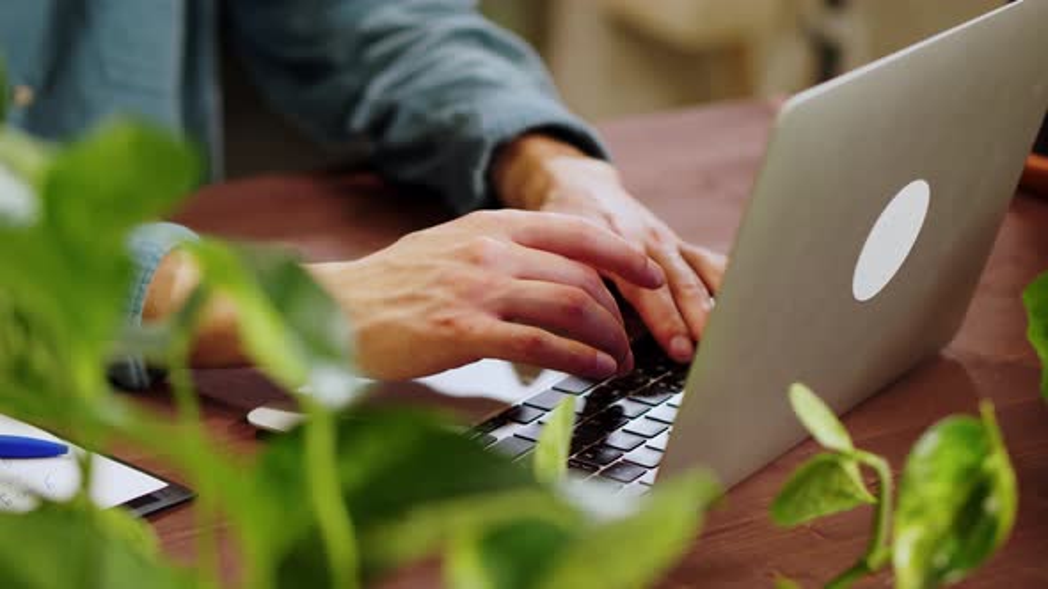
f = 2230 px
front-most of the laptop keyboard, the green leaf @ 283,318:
The green leaf
